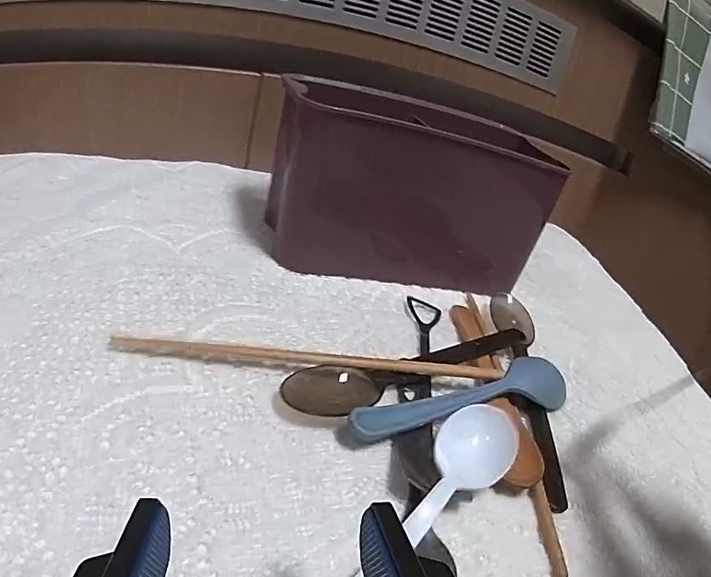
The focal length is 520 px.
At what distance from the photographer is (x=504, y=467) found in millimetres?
201

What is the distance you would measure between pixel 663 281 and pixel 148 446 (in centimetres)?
76.1

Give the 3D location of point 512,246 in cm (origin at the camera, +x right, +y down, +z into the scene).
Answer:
(10.8, -3.1, 34.7)

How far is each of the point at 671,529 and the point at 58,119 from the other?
0.516 m

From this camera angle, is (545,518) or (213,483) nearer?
(213,483)

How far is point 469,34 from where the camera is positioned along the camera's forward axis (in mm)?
434

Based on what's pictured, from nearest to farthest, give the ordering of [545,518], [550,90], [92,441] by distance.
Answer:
[92,441]
[545,518]
[550,90]

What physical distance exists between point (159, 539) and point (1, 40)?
41.7cm

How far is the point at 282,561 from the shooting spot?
6.16 inches

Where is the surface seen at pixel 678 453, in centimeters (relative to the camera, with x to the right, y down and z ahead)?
(21.5, 9.4, 28.0)

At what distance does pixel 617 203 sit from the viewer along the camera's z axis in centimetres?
59.1

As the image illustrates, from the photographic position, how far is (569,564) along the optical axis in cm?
18.7

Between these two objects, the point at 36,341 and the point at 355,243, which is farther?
the point at 355,243

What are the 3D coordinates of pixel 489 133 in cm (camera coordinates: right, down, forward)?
(10.3, -11.8, 37.5)

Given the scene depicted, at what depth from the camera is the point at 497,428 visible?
21.3cm

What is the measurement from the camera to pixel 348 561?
0.538ft

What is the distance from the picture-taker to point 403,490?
19.9 centimetres

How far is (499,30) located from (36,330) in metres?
0.452

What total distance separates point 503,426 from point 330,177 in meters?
0.160

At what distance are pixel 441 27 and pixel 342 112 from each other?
0.753 ft

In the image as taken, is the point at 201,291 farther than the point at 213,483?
Yes

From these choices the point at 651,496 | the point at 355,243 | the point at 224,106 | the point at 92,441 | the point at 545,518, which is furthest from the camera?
the point at 224,106

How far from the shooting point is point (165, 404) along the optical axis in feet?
0.654
